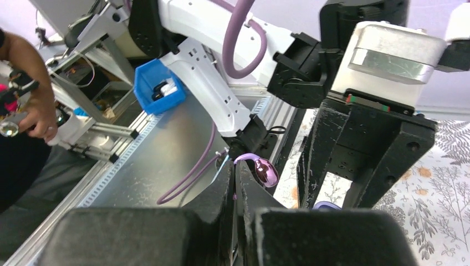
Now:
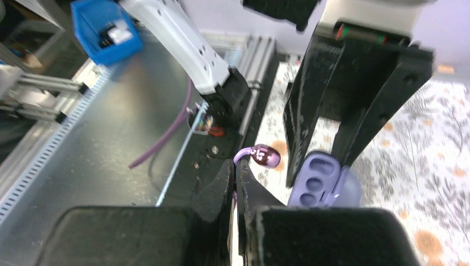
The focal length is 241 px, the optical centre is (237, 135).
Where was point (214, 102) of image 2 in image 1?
[234, 145]
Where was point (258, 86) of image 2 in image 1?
[283, 130]
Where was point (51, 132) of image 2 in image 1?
[105, 170]
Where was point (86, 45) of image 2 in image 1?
[140, 98]
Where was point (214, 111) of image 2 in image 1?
[234, 153]
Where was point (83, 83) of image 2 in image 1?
[135, 130]
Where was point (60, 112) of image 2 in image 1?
[114, 153]
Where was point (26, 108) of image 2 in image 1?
[91, 150]
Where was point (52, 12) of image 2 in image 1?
[128, 74]
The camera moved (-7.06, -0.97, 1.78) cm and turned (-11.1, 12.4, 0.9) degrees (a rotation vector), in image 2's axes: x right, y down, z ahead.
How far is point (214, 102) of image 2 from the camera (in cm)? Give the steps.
In image 1: (234, 145)
Lens distortion: small
Corrected for the turn = (234, 145) rotated by (11.1, -12.4, -0.9) degrees = (180, 98)
Shift in x = 180 − 214 = -34 px
Pixels from centre = 180 − 237 = -57 px
Depth = (focal length × move right − pixels from centre × move ahead) / shift = (241 × (-7.06) − (-57) × 1.78) / (-34) = (-1701.46 − (-101.46)) / (-34) = -1600 / (-34) = 47.1 cm
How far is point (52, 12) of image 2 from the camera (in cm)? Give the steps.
In image 1: (128, 74)
Lens distortion: small
Corrected for the turn = (128, 74) rotated by (11.1, -12.4, -0.9) degrees = (43, 10)
Shift in x = 43 − 52 = -9 px, too small to triangulate
Depth by eye ≈ 180.3 cm
